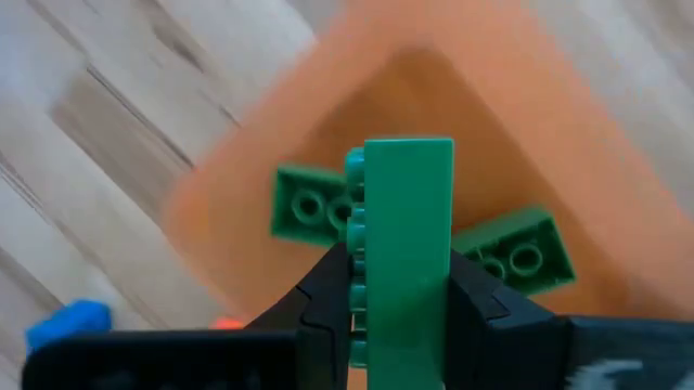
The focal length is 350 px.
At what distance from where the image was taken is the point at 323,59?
0.161 meters

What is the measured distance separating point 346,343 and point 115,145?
0.172 meters

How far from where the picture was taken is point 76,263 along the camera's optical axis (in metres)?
0.204

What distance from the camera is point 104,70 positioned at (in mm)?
174

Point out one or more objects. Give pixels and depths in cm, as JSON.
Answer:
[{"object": "orange bin", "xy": [564, 119], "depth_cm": 15.5}, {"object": "green brick", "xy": [409, 244], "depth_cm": 7.9}]

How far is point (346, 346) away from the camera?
7.9 centimetres

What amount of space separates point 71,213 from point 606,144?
0.277 metres

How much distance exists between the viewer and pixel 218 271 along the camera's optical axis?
19.4 cm

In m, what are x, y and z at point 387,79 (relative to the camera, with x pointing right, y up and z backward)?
(0.016, 0.053, -0.160)

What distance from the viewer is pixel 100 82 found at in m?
0.176

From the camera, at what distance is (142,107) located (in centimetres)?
17.6

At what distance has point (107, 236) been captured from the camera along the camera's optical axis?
0.197 meters

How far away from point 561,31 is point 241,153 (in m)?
0.154

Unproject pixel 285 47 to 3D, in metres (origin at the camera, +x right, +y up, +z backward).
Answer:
(-0.031, 0.069, -0.162)

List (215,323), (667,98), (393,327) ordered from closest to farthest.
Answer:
(393,327) → (667,98) → (215,323)

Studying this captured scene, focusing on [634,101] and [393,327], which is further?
[634,101]

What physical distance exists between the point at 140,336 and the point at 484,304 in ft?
0.183

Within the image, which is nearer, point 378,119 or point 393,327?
point 393,327
